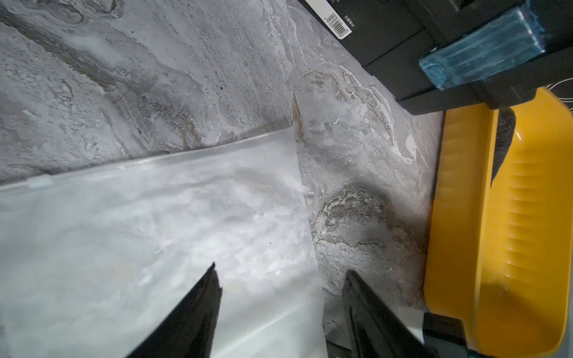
- true distance the table at pixel 356,154 to the empty bag at pixel 155,232: 23.4 centimetres.
- distance camera to the empty bag at pixel 155,232: 17.8 centimetres.
- nearest to cam (the point at 225,116|the table at pixel 356,154): The point at 225,116.
- the point at 344,258 camera range: 24.9 centimetres.
- the point at 497,261 depth value: 36.4 centimetres.
- the point at 471,126 distance from lens: 26.7 centimetres.
